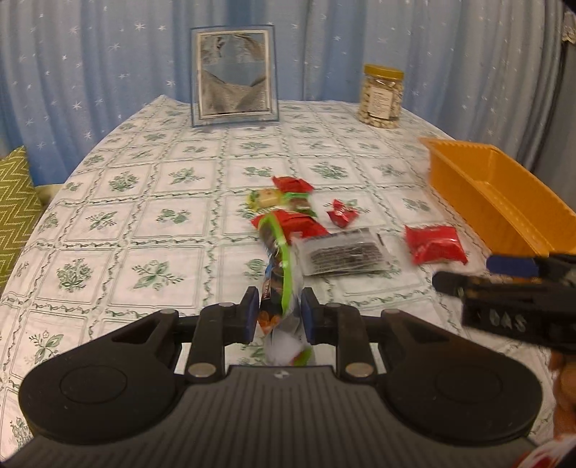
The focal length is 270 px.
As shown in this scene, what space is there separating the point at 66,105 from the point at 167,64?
39.0 cm

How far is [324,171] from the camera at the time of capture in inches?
14.65

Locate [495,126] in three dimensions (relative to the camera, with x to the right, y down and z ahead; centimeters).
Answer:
(101.6, -47.9, 89.8)

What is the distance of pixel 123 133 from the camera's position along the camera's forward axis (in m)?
0.496

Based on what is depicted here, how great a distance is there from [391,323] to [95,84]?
944 millimetres

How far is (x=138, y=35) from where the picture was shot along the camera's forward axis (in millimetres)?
544

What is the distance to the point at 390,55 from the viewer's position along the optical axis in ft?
2.171

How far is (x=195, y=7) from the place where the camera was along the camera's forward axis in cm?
53.2

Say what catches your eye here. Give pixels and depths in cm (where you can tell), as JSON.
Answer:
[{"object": "green cushion", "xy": [14, 208]}, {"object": "red packet", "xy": [436, 245], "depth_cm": 22.5}]

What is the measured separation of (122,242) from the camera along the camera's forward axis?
250 millimetres

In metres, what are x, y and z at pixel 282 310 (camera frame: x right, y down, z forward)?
(0.001, 0.040, 0.128)

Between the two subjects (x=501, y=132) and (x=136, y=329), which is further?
(x=501, y=132)

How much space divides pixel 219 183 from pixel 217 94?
0.790 ft

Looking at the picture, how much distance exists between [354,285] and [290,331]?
11.2 centimetres

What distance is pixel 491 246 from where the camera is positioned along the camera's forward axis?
0.809 ft

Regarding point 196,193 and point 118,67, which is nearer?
point 196,193

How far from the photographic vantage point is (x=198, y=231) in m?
0.270

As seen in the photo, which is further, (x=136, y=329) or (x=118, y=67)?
(x=118, y=67)
